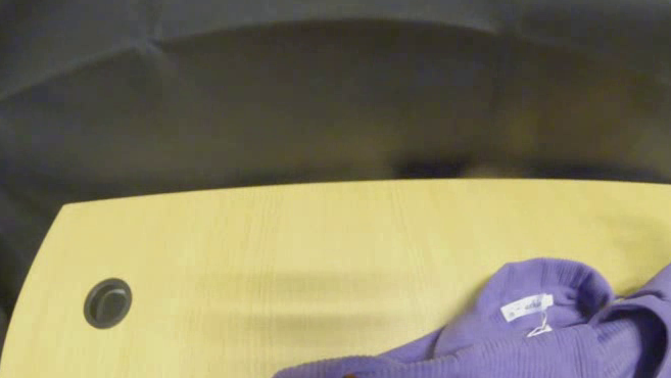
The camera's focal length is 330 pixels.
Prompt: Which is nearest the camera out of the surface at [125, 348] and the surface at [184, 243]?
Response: the surface at [125, 348]

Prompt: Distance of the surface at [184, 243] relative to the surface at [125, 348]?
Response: around 5.3in

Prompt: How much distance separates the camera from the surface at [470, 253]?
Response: around 11.5in

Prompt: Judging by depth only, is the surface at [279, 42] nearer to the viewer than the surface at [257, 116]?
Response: yes

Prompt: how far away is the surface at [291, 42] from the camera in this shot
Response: around 11.0in

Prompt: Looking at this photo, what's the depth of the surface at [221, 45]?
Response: around 10.7in

